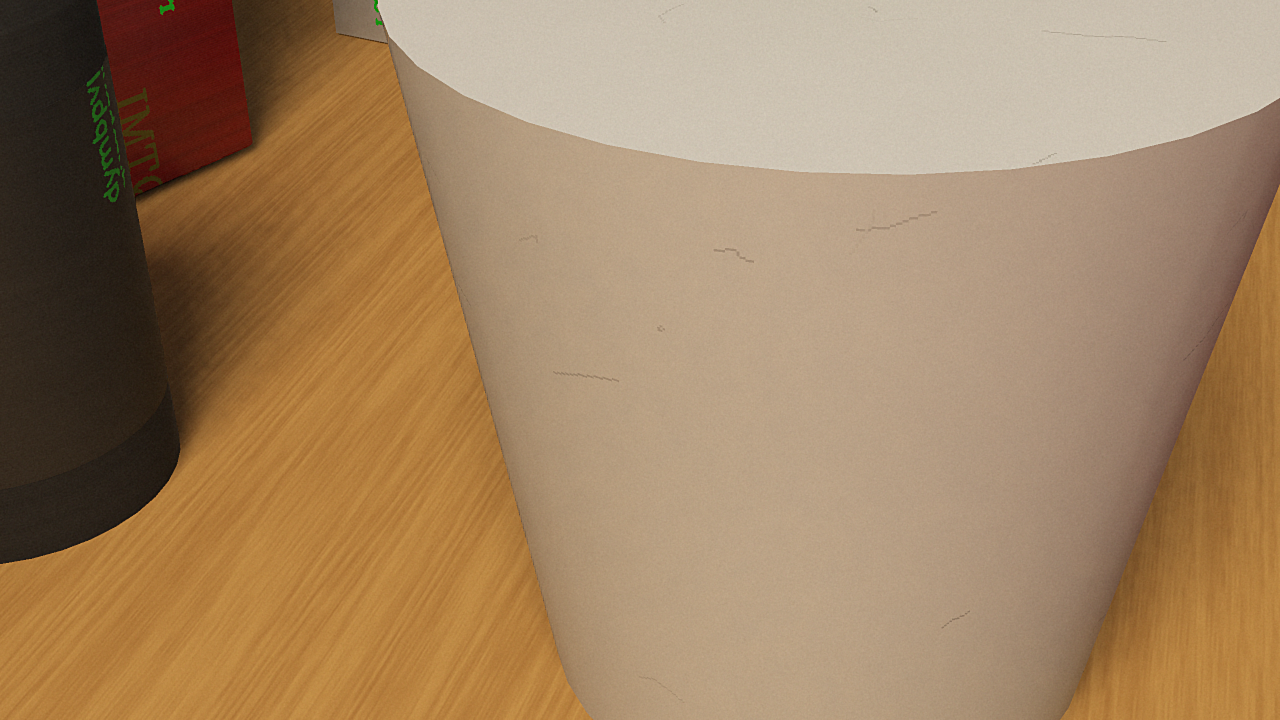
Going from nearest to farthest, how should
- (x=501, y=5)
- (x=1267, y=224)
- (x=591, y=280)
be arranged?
(x=591, y=280)
(x=501, y=5)
(x=1267, y=224)

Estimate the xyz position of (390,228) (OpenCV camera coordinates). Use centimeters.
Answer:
(-5.7, -3.0, 39.4)

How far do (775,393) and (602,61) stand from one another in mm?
42

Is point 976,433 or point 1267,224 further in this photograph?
point 1267,224

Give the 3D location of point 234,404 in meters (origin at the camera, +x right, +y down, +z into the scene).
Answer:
(-0.078, 0.009, 0.333)

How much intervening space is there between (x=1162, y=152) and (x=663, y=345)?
5.6 centimetres

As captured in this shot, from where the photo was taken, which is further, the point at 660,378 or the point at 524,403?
the point at 524,403

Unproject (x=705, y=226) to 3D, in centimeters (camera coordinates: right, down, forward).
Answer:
(0.7, -1.4, 17.8)

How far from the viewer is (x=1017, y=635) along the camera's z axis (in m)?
0.22

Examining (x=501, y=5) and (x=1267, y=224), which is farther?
(x=1267, y=224)

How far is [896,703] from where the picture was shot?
22.5cm

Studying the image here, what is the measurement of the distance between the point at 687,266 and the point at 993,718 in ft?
0.29

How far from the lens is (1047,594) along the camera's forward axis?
0.22 metres

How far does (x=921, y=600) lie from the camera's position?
0.696ft

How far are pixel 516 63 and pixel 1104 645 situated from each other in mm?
138

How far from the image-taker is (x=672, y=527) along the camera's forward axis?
0.21 metres

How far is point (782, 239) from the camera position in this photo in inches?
6.95

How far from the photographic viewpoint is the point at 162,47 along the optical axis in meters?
0.40

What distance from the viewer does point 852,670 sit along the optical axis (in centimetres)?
22.0

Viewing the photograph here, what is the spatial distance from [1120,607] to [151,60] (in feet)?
0.81

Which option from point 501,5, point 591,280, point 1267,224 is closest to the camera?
point 591,280

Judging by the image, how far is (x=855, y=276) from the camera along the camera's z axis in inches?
7.02

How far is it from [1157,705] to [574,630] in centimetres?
8.9
